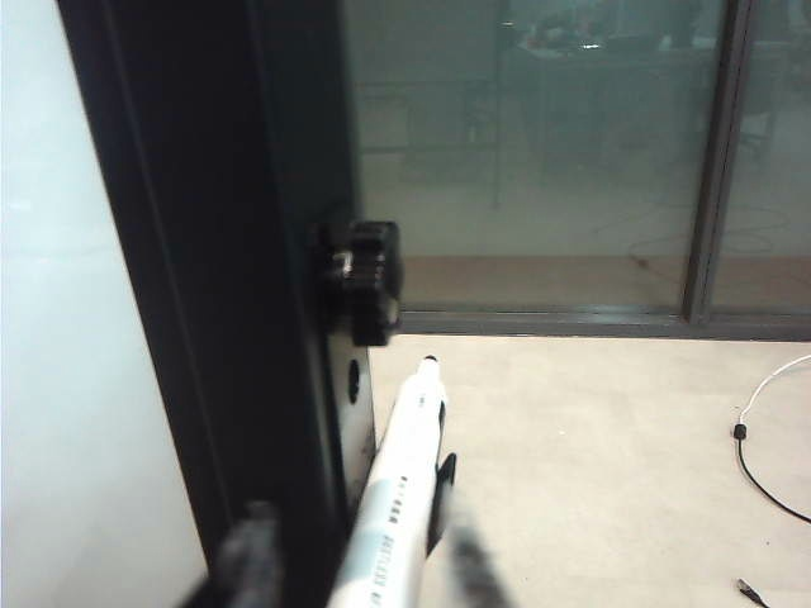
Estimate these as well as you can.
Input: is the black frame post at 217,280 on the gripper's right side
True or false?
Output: false
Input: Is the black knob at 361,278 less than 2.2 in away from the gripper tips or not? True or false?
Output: true
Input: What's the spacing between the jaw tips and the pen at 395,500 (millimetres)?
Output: 16
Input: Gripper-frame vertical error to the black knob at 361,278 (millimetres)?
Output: up 36
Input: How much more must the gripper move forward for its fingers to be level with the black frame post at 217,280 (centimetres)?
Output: 1.2
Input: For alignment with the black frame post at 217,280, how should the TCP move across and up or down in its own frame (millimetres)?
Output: left 20, up 40
